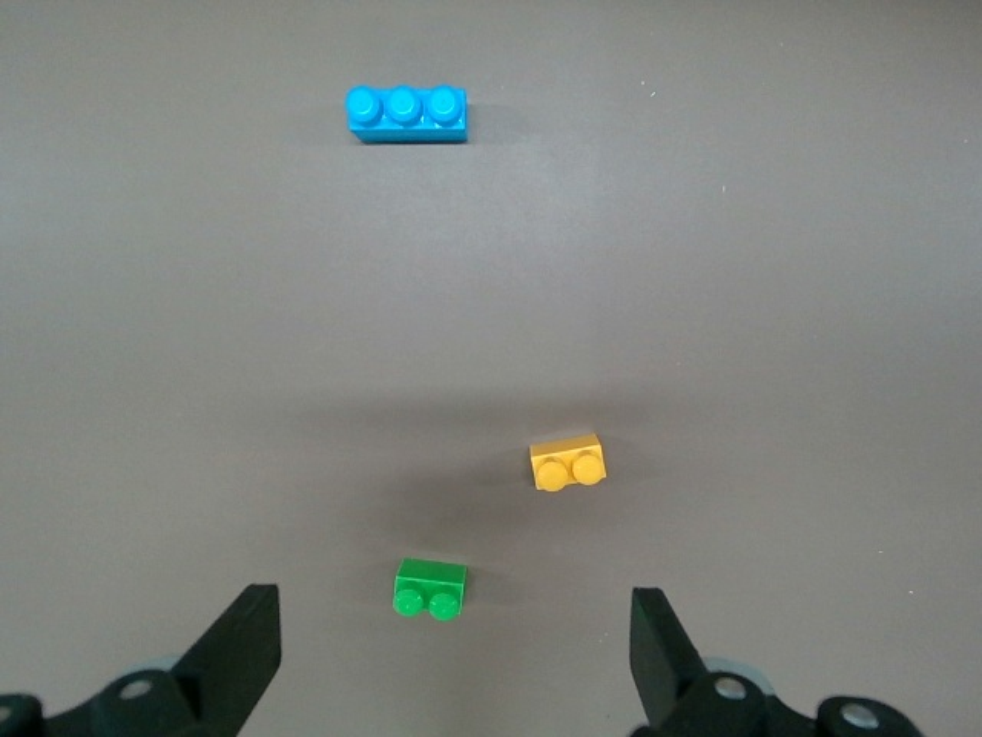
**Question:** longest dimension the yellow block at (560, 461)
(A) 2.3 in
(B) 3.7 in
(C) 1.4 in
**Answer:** (A)

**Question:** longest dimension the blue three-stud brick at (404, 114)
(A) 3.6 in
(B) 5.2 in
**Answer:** (A)

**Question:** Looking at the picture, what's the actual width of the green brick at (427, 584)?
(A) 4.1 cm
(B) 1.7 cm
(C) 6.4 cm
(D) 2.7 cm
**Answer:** (C)

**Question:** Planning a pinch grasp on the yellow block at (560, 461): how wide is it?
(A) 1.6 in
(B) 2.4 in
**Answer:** (A)

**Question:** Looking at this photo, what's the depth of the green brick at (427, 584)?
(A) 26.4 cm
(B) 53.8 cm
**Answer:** (B)

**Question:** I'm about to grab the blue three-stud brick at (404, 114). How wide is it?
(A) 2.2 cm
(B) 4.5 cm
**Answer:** (B)

